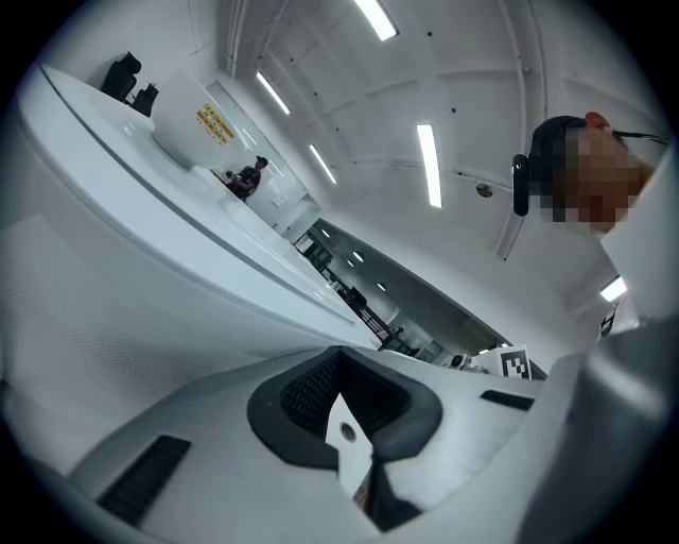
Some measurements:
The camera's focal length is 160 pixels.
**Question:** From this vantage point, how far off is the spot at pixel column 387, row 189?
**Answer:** 144.6 in.

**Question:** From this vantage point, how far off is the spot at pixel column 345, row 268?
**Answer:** 197.9 in.

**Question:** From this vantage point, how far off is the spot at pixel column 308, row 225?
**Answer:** 209.9 in.

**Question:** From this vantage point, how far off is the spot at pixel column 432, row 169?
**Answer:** 65.2 in.

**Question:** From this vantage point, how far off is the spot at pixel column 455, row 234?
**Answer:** 108.6 in.

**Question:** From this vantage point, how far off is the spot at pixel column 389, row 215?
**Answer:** 148.2 in.

